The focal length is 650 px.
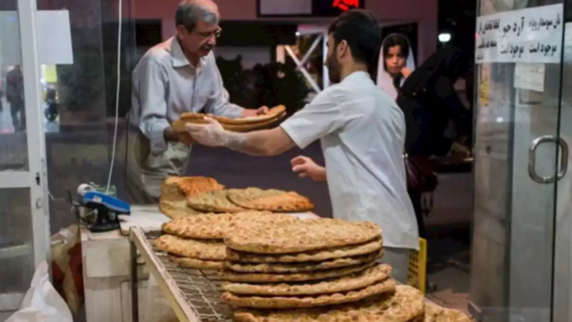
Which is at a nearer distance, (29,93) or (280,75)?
(29,93)

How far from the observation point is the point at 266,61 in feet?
25.9

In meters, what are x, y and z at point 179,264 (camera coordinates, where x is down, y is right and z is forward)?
(0.22, -0.23, 1.38)

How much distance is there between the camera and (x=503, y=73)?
9.28 feet

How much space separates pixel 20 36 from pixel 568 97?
6.24 feet

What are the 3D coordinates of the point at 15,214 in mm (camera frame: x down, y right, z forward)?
(196, -988, 2391)

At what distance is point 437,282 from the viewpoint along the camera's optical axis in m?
3.85

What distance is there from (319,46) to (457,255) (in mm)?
3973

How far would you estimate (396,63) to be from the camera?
3747 millimetres

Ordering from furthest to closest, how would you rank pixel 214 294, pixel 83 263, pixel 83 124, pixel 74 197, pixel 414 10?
1. pixel 414 10
2. pixel 83 124
3. pixel 74 197
4. pixel 83 263
5. pixel 214 294

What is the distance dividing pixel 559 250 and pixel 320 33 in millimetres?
5471

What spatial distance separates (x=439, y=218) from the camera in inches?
213

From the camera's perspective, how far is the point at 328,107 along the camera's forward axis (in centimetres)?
186

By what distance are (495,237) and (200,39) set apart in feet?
5.21

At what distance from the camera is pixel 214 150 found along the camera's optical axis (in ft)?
29.1

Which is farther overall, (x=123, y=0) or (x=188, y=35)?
(x=123, y=0)

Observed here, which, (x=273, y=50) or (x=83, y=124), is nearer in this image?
(x=83, y=124)

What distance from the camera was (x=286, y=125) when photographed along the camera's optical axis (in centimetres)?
187

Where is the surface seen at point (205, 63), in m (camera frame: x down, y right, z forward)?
(-0.41, -0.34, 2.72)

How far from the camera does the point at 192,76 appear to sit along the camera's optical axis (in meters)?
2.65

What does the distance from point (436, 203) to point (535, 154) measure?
136 inches

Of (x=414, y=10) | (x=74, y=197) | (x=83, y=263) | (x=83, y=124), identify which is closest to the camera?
(x=83, y=263)

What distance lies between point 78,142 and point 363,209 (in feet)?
6.13
